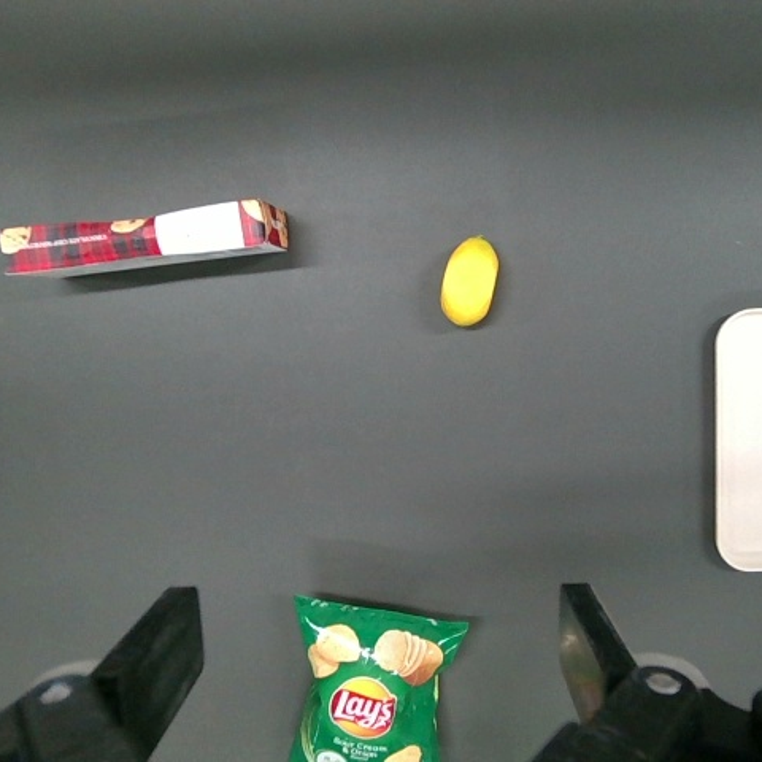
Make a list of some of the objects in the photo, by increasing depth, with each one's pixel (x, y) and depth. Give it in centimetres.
yellow lemon: [470, 273], 57.0 cm
green chip bag: [373, 692], 60.3 cm

